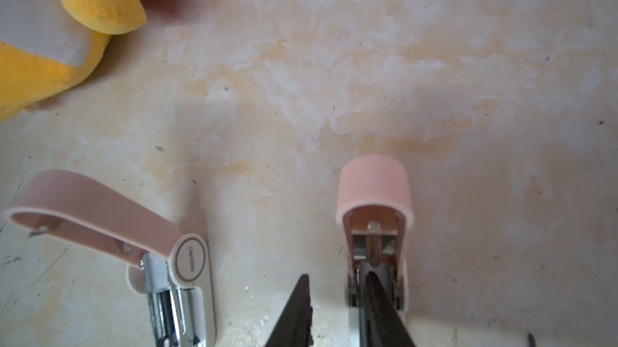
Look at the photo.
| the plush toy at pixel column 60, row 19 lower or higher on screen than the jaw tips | Higher |
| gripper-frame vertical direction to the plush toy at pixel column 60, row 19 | Up |
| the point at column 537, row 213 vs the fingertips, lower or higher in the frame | Higher |
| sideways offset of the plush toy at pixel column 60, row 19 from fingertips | Left: 0.14 m |
